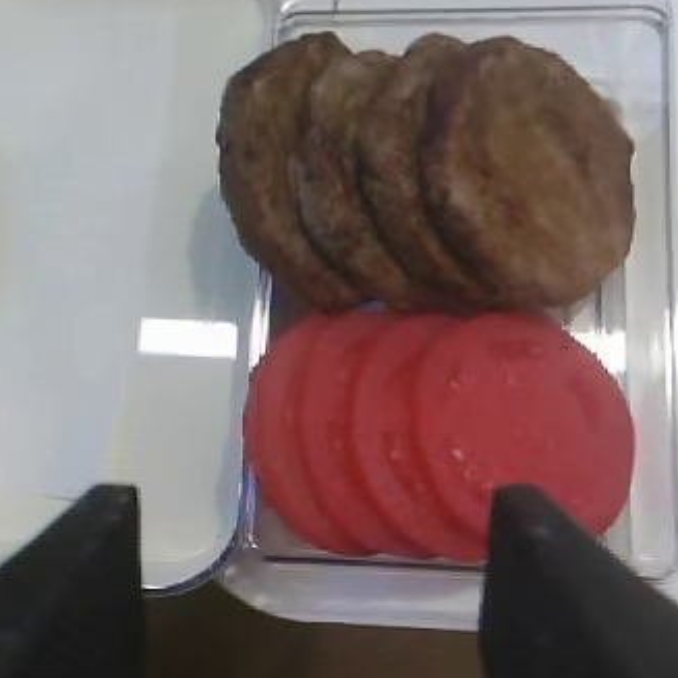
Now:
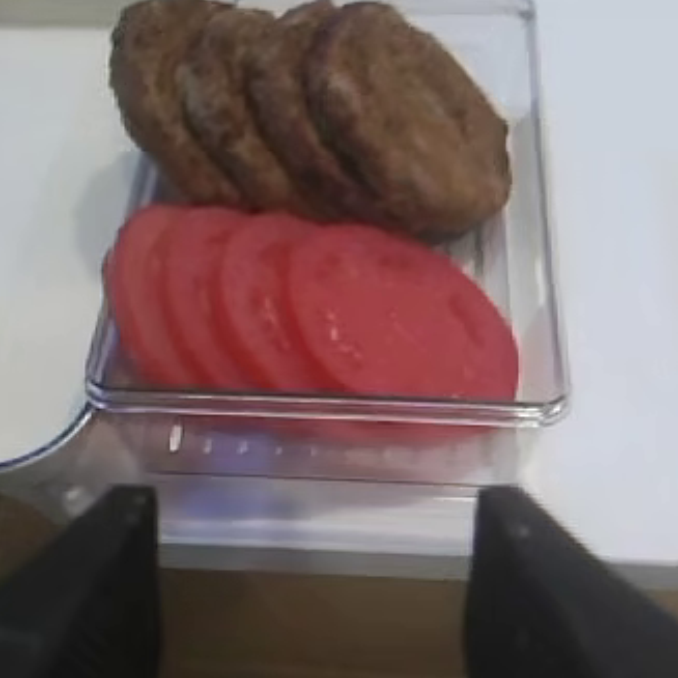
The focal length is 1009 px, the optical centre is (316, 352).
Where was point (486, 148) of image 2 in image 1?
[609, 187]
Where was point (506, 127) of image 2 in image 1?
[632, 146]
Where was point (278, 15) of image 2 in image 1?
[387, 61]
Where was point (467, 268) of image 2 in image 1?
[584, 320]
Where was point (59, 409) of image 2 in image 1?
[205, 487]
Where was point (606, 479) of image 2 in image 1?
out of view
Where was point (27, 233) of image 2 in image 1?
[144, 277]
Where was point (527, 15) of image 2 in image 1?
[662, 25]
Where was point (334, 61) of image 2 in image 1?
[453, 158]
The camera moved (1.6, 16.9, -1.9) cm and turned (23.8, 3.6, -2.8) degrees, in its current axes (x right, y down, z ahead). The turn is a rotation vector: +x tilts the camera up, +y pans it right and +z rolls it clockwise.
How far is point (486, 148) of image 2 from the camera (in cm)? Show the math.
Match in image 1: (609, 187)
Lens distortion: small
Without the rotation = (609, 187) rotated by (-23.8, -3.6, 2.8) degrees = (544, 626)
Parallax in y = 626 - 148 = 478 px
Pixels from centre = 626 - 352 = 274 px
Depth = (focal length * move down - pixels from centre * move ahead) / parallax = (1009 * 16.9 - 274 * (-1.9)) / 478 = (17052.1 - (-520.6)) / 478 = 17572.7 / 478 = 36.8 cm
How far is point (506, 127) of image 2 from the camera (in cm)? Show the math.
Match in image 1: (632, 146)
Lens distortion: small
Without the rotation = (632, 146) rotated by (-23.8, -3.6, 2.8) degrees = (564, 585)
Parallax in y = 585 - 127 = 458 px
Pixels from centre = 585 - 352 = 233 px
Depth = (focal length * move down - pixels from centre * move ahead) / parallax = (1009 * 16.9 - 233 * (-1.9)) / 458 = (17052.1 - (-442.7)) / 458 = 17494.8 / 458 = 38.2 cm
